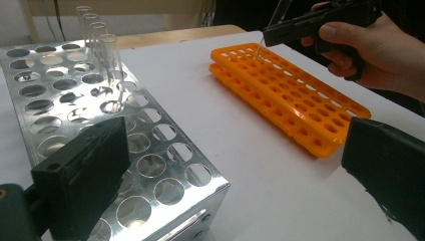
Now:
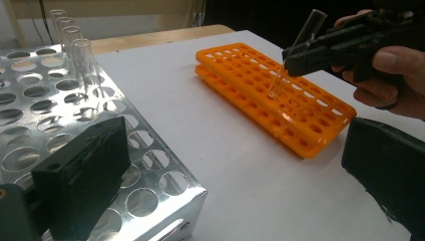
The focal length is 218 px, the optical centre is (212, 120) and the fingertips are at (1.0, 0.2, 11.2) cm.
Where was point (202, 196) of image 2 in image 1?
[226, 188]
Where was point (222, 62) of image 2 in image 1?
[236, 61]
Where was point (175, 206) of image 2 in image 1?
[200, 196]
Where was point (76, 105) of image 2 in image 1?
[101, 98]
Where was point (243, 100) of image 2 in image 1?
[257, 99]
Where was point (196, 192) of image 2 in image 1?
[219, 184]
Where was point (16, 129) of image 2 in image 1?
[46, 119]
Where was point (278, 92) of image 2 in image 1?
[292, 92]
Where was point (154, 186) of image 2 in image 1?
[180, 176]
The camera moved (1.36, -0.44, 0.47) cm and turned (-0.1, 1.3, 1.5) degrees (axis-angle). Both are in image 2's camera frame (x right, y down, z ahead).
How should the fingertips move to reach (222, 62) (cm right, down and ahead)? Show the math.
Same point in image 1: (236, 61)
Lens distortion: small
With the camera's turn undone = (236, 61) rotated by (0.1, -1.3, -1.5) degrees = (229, 60)
Parallax in x = 229 − 222 = 7 px, too small to triangulate
Estimated depth ≈ 35.9 cm
Right of the camera = (x − centre x) × depth ÷ focal length = (222 − 212) × 35.9 ÷ 218 = 1.6 cm
Down from the camera = (y − centre y) × depth ÷ focal length = (62 − 120) × 35.9 ÷ 218 = -9.6 cm
From the fingertips = (right, down, depth) − fingertips = (1.6, -9.6, 35.9) − (1.0, 0.2, 11.2) = (0.6, -9.8, 24.7) cm
Would closing now pinch that exact spot? no
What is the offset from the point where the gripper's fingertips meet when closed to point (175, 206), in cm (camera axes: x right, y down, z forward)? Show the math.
Same point in image 1: (200, 196)
Lens distortion: small
With the camera's turn undone = (200, 196) rotated by (0.1, -1.3, -1.5) degrees = (197, 196)
Parallax in x = 197 − 175 = 22 px
Pixels from centre = 197 − 212 = -15 px
Depth = (focal length × move right − pixels from centre × move ahead) ÷ parallax = (218 × 1.36 − (-15) × 0.47) ÷ 22 = (296.48 − (-7.05)) ÷ 22 = 303.53 ÷ 22 = 13.8 cm
Right of the camera = (x − centre x) × depth ÷ focal length = (175 − 212) × 13.8 ÷ 218 = -2.3 cm
Down from the camera = (y − centre y) × depth ÷ focal length = (206 − 120) × 13.8 ÷ 218 = 5.4 cm
From the fingertips = (right, down, depth) − fingertips = (-2.3, 5.4, 13.8) − (1.0, 0.2, 11.2) = (-3.3, 5.2, 2.6) cm
Would closing now pinch that exact spot? no
